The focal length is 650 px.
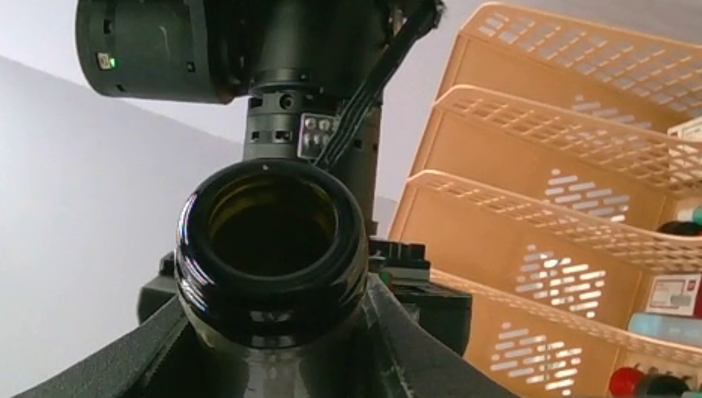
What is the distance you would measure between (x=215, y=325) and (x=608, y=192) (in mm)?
621

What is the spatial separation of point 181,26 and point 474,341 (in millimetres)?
466

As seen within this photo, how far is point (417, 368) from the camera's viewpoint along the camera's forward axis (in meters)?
0.090

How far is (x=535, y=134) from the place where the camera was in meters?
0.632

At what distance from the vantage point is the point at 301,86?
252 millimetres

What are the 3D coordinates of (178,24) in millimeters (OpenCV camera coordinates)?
(-69, -69, 254)

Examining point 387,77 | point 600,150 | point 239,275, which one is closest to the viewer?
point 239,275

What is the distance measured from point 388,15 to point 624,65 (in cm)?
40.9

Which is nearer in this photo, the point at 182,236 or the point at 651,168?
the point at 182,236

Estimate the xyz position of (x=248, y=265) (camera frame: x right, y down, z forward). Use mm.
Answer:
(-17, 11, 110)

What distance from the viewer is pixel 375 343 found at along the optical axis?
0.102m

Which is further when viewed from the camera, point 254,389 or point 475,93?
point 475,93

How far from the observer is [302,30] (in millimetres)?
251

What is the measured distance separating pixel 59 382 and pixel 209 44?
19.1cm

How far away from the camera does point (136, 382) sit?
0.271ft

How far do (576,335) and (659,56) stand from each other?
268 millimetres

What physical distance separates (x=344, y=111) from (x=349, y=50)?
25 millimetres

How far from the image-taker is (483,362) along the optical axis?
630 mm

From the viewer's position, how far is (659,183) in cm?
64.7

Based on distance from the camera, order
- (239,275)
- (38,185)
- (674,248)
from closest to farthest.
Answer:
1. (239,275)
2. (674,248)
3. (38,185)

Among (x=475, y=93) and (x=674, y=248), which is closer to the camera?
(x=674, y=248)

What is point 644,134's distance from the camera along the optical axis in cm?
56.1

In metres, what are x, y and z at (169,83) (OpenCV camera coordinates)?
(-0.076, -0.048, 0.269)
